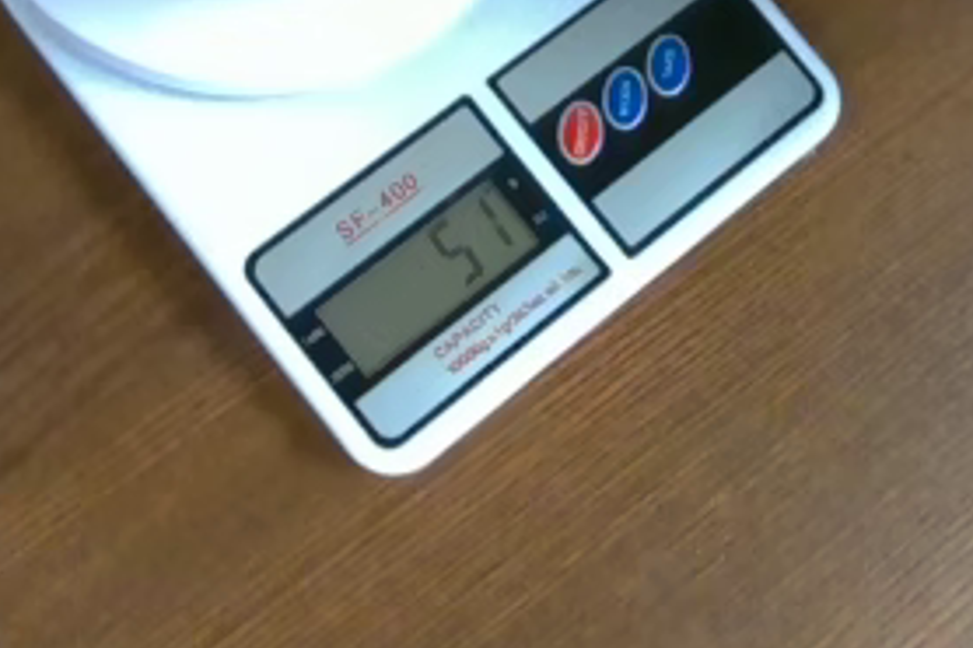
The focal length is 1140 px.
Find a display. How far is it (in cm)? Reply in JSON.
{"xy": [470, 243], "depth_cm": 27.2}
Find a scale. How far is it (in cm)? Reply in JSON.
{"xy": [439, 138], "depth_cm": 27.4}
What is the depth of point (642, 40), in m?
0.286
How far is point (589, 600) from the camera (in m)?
0.267
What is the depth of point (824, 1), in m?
0.314
